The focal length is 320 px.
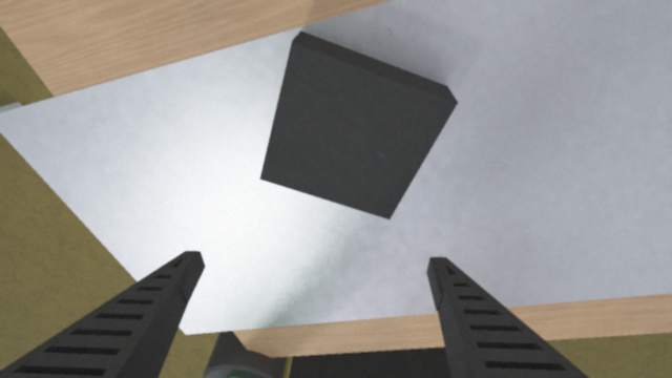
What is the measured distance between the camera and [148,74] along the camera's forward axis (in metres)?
0.184

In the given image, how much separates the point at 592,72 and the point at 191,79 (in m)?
0.216

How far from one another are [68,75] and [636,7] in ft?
0.979

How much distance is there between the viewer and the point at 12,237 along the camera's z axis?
169.9 centimetres

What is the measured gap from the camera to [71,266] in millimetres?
1803

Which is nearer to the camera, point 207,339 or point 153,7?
point 153,7

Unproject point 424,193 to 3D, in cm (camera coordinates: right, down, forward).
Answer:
(6.0, 0.3, 21.8)

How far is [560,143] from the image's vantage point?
0.190 m

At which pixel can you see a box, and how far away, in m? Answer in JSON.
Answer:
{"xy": [352, 126], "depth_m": 0.165}

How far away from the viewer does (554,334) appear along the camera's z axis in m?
0.299

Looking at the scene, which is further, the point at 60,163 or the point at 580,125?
the point at 60,163

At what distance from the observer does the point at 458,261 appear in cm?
25.3

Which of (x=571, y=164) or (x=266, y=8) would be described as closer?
(x=266, y=8)

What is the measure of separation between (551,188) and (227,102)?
0.211 metres

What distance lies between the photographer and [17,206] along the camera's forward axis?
156.1 cm

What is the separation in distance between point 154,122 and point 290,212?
0.105 metres

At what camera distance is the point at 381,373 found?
130.3cm

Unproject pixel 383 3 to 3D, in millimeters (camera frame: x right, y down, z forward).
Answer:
(23, -89, 155)
